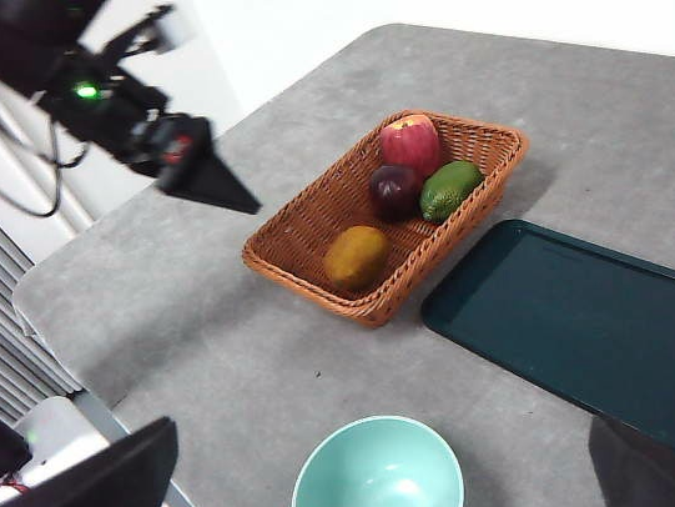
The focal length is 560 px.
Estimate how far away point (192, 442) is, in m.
0.52
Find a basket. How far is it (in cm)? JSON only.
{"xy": [288, 246], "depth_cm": 61.8}
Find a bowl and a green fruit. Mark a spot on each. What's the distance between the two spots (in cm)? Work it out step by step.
Bowl: at (379, 487), depth: about 42.7 cm
Green fruit: at (452, 184), depth: about 57.6 cm
Difference across the image: about 27.1 cm
Depth difference = 57.6 - 42.7 = 14.9 cm
Distance = sqrt(difference across the image^2 + depth difference^2) = sqrt(27.1^2 + 14.9^2) = 30.9 cm
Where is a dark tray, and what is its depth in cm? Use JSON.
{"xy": [656, 349], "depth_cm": 46.1}
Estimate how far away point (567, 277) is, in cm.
53.2
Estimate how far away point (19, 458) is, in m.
0.54
